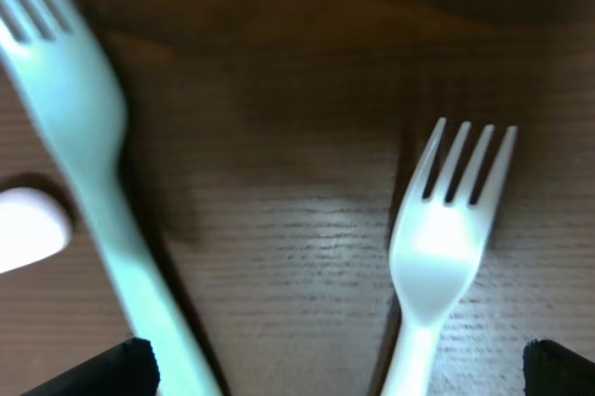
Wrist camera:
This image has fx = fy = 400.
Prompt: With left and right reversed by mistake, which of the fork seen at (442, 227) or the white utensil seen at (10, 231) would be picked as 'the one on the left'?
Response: The fork

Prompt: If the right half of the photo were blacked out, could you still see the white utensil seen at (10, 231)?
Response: Yes

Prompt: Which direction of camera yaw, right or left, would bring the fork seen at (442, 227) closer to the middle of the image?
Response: Right

